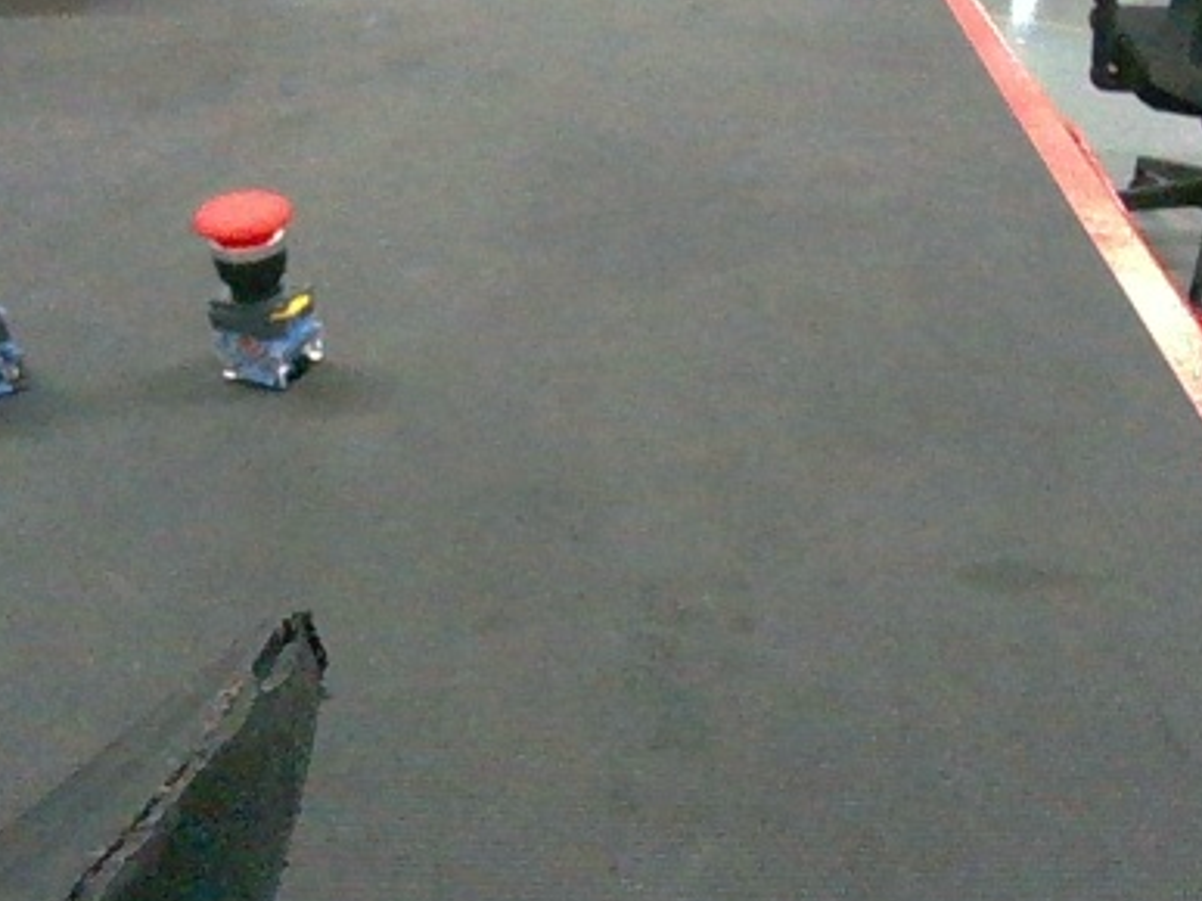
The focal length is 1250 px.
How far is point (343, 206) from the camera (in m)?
0.72
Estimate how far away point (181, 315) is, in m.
0.60
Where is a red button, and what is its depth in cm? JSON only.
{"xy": [246, 219], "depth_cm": 50.9}
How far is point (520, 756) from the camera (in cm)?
37.3
